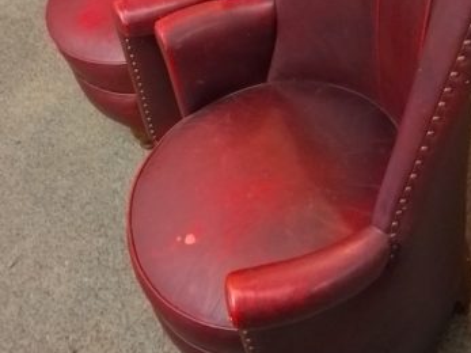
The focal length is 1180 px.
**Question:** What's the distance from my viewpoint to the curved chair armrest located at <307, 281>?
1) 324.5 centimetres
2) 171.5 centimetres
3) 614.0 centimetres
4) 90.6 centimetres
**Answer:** 2) 171.5 centimetres

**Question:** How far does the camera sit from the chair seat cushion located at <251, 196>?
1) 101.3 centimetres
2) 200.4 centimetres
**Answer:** 2) 200.4 centimetres

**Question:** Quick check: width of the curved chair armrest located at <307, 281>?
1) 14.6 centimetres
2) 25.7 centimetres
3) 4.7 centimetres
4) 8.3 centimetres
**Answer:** 4) 8.3 centimetres

